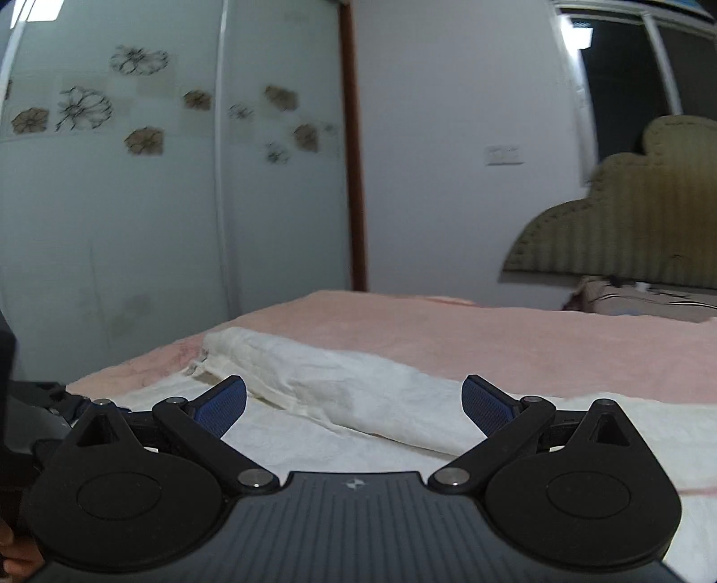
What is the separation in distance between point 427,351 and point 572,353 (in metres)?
0.242

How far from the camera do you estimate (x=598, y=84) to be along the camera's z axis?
40.79 inches

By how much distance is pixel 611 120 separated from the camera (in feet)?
3.495

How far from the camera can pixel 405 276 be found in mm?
1835

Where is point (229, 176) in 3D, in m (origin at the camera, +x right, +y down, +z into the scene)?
(-0.496, -0.489, 1.118)

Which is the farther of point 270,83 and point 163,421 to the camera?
point 270,83

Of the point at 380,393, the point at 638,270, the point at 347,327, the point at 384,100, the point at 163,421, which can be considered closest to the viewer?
the point at 163,421

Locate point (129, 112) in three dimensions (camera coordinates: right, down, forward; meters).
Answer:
(-0.723, -0.605, 0.713)

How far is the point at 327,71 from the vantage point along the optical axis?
1.534 m

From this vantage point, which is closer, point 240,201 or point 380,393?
point 380,393

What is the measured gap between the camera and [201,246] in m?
1.058

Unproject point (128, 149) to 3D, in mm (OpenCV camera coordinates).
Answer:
(-714, -483, 750)

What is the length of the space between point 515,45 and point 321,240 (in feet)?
4.870

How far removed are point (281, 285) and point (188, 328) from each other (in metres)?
0.494

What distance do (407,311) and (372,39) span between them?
1.831 m

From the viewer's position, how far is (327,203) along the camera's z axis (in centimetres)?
166.5

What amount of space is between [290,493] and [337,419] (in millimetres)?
287

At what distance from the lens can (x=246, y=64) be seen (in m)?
1.066

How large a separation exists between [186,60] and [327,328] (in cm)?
111.0

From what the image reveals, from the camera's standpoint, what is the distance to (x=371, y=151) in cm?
175.7

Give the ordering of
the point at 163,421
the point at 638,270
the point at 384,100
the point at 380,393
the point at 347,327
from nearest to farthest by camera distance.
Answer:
1. the point at 163,421
2. the point at 380,393
3. the point at 347,327
4. the point at 638,270
5. the point at 384,100

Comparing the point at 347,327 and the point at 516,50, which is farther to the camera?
the point at 516,50

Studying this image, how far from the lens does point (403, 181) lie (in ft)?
5.573
